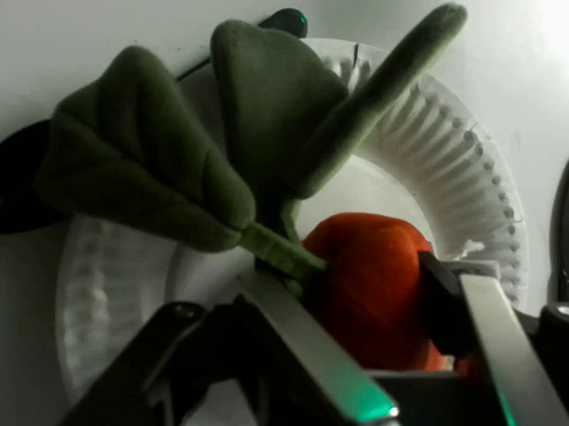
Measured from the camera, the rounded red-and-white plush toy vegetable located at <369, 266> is 0.132 m away.
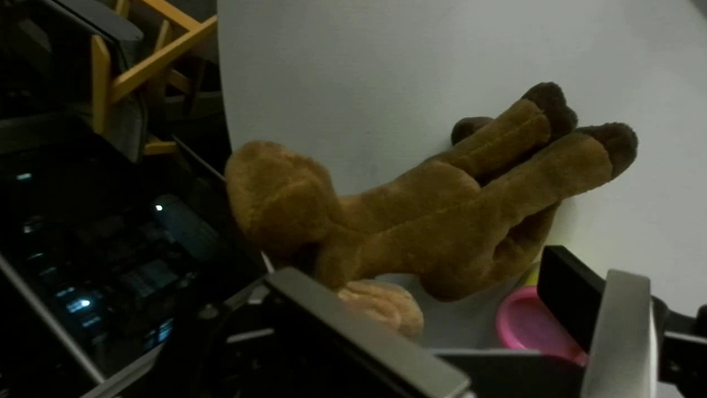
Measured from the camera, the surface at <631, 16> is 0.207 m away.
